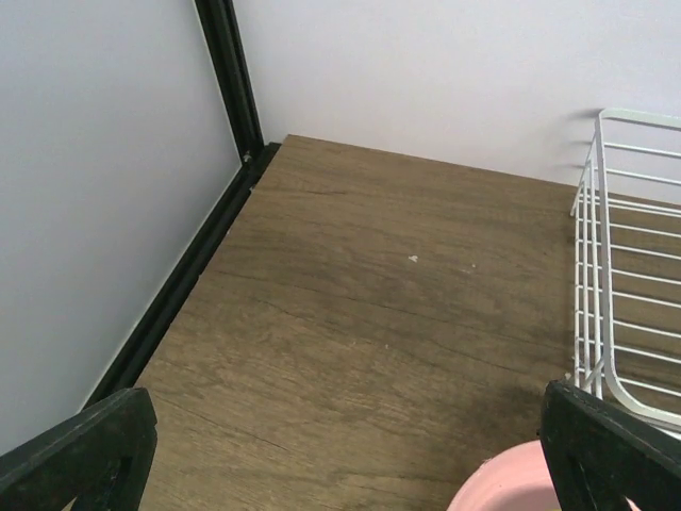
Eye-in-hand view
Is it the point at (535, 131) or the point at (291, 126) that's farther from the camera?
The point at (291, 126)
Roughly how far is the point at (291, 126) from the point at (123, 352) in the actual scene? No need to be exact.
~35 centimeters
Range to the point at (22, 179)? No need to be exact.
~31 centimeters
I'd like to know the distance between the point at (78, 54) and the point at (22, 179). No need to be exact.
~11 centimeters
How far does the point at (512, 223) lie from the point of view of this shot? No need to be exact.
~48 centimeters
